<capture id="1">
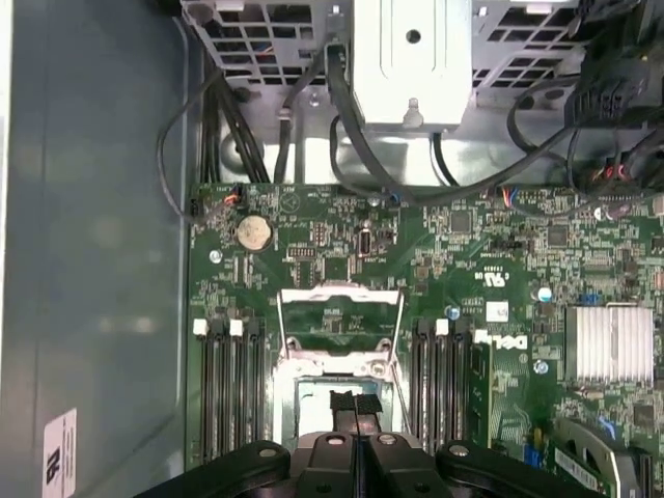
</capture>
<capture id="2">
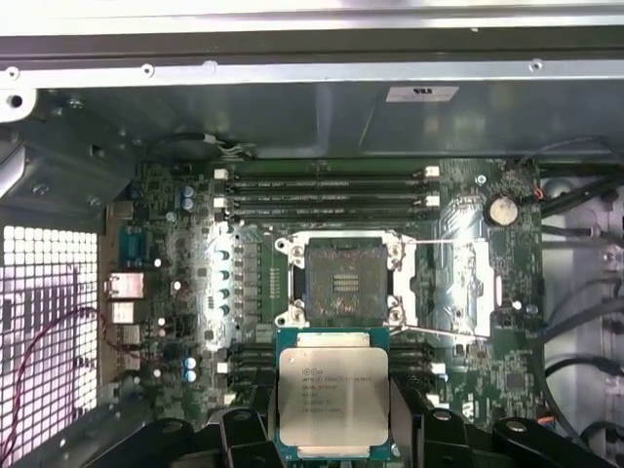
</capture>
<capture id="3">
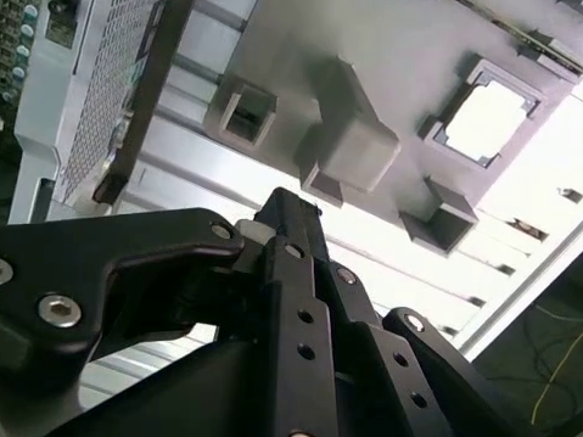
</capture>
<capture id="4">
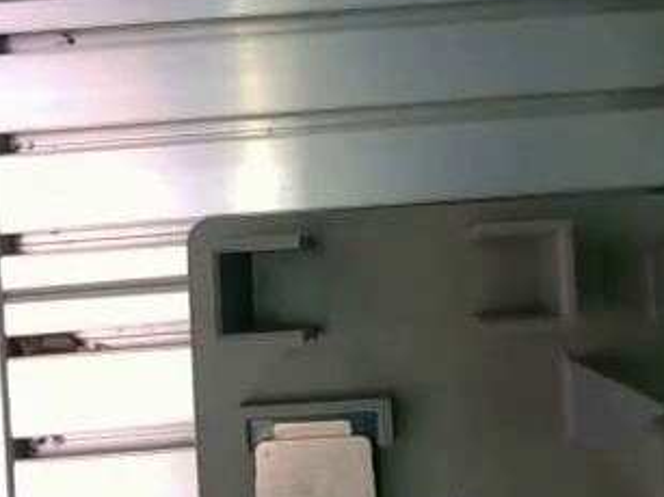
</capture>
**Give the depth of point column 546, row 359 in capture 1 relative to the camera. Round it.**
0.24 meters

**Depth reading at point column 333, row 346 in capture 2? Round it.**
0.15 meters

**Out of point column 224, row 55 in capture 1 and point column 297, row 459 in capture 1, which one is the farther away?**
point column 224, row 55 in capture 1

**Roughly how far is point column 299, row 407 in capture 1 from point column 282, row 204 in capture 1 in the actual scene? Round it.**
0.12 meters

